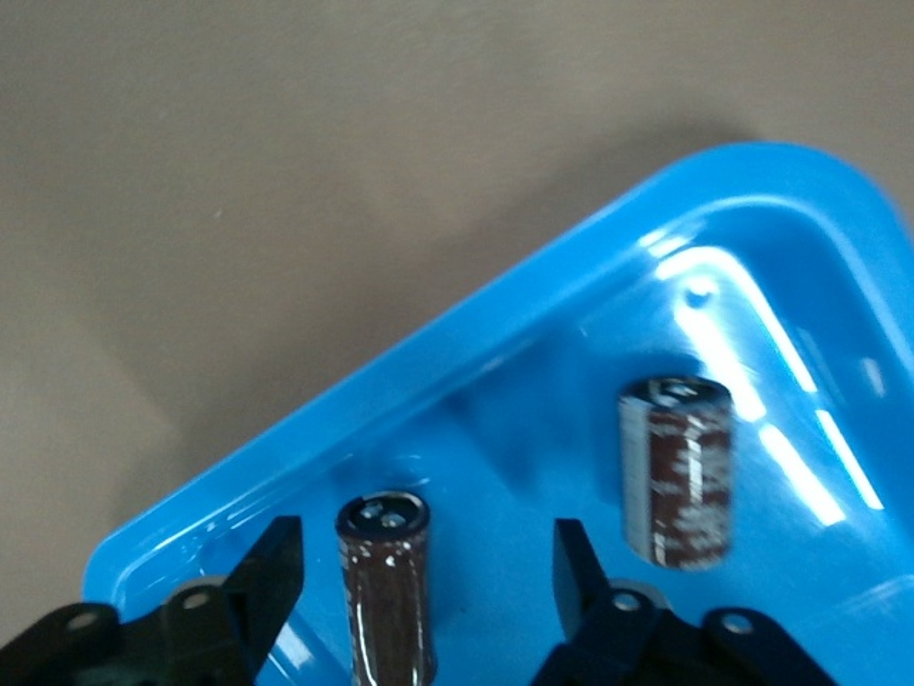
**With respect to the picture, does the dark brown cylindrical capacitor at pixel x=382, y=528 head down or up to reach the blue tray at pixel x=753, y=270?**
Up.

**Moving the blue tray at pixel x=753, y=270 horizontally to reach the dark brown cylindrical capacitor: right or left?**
Left.

